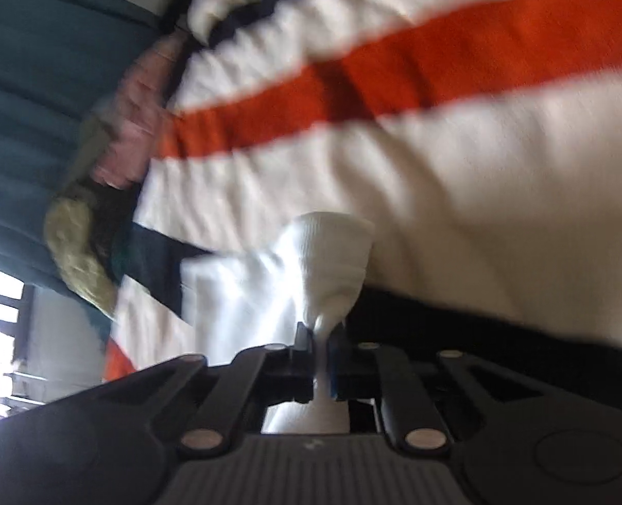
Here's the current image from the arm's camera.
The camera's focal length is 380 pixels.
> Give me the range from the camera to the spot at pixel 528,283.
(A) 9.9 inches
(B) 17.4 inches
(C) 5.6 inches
C
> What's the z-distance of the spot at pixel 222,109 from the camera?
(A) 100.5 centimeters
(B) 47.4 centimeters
B
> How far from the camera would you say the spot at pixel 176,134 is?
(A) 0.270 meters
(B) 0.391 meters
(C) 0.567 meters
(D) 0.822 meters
C
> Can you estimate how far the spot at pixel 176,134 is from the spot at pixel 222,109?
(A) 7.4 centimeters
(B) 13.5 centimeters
B
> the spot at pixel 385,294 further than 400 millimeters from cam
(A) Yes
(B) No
B
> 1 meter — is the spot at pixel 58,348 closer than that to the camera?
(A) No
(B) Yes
A
